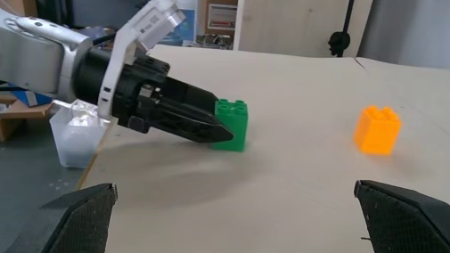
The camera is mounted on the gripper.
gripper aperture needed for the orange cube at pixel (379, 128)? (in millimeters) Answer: That'd be about 40 millimeters.
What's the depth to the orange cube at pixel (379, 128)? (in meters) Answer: It's about 0.344 meters away.
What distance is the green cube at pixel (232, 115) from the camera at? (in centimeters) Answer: I'd say 31.9 centimeters.
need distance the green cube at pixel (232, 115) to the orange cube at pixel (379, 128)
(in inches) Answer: Looks like 5.8 inches.
